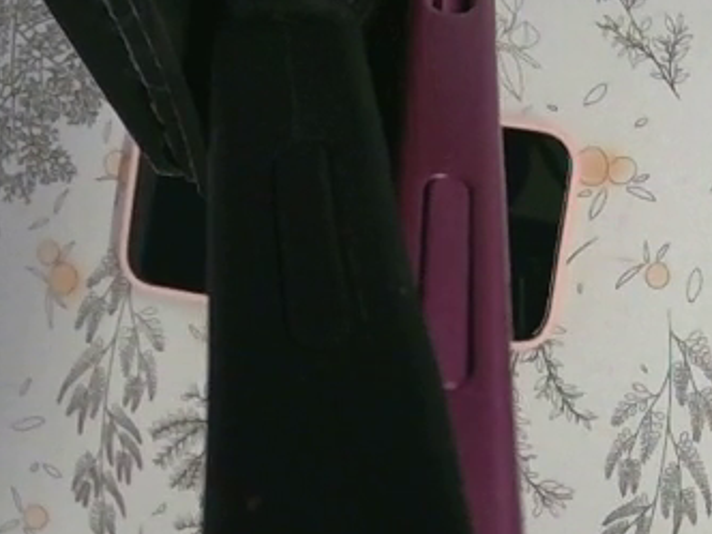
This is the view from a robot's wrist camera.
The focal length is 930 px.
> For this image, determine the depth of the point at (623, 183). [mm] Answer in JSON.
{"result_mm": 314}
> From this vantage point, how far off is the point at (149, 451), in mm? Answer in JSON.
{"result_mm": 333}
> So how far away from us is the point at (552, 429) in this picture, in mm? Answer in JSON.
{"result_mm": 315}
